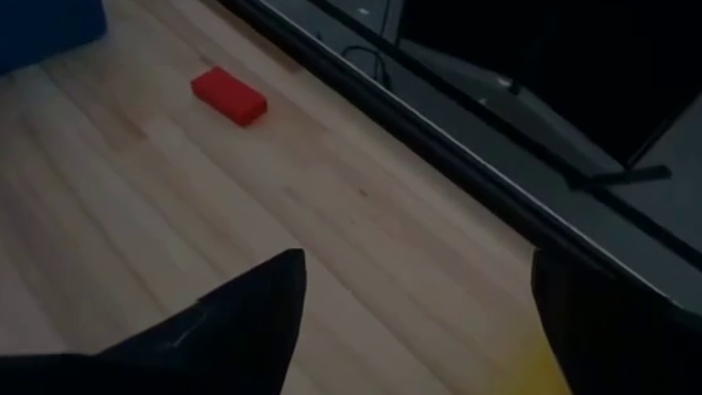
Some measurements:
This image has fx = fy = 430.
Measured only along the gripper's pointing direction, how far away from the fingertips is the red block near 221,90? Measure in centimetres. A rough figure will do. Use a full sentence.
Measured along the approach axis, the fingertips are short of the red block near 221,90 by 27 cm.
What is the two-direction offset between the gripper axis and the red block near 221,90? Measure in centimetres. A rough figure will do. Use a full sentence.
In the wrist camera view, aligning the jaws with the red block near 221,90 takes a move of 15 cm left and 1 cm up.
